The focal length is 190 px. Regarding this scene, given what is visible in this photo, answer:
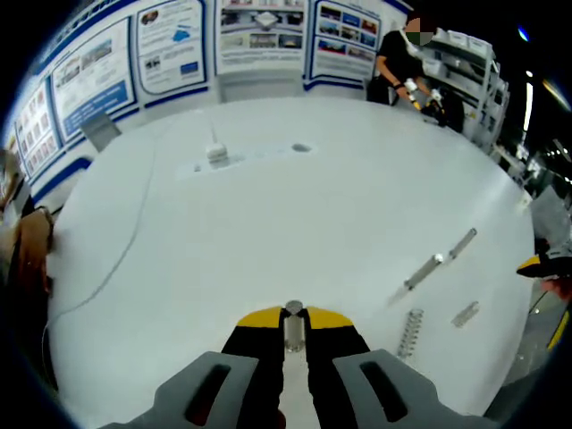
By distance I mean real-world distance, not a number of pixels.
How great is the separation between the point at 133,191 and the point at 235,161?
0.215 m

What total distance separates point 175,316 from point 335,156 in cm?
37.3

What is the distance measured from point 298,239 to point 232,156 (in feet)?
0.750

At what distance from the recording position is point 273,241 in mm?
216

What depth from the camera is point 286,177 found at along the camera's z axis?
0.303m

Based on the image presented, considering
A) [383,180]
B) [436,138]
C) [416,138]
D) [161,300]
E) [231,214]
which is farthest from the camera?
[436,138]

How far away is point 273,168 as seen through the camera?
0.320 meters

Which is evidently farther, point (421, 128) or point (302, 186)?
point (421, 128)

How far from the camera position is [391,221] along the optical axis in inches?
9.71

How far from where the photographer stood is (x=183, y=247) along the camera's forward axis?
20.2 cm

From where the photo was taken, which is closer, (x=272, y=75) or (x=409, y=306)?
(x=409, y=306)

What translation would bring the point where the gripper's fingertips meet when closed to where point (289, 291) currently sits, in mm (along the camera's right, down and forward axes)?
(-4, 12, 60)

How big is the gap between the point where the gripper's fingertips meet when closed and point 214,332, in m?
0.089

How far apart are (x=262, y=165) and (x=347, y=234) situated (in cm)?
19.2

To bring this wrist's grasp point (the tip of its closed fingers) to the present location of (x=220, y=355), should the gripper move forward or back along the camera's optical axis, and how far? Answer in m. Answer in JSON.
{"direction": "back", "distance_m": 0.060}

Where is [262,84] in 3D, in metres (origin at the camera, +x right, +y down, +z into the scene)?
(-0.128, -0.634, 0.726)

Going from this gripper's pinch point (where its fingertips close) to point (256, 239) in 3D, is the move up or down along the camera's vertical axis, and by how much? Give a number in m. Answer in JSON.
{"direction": "up", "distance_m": 0.034}

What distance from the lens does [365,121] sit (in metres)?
0.594

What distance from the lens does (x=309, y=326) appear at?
0.080 metres

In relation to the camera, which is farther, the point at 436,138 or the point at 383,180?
the point at 436,138

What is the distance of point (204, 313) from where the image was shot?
153 mm

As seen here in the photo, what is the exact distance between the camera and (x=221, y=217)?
0.777 feet

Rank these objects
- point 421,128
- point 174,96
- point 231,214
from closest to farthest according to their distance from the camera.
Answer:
point 231,214
point 421,128
point 174,96

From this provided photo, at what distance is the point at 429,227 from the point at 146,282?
1.308 ft

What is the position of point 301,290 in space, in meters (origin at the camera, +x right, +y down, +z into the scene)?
(0.012, 0.070, 0.176)

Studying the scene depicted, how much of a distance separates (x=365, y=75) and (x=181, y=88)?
7.062 ft

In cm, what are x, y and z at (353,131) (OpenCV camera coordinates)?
(18.4, -25.0, 48.3)
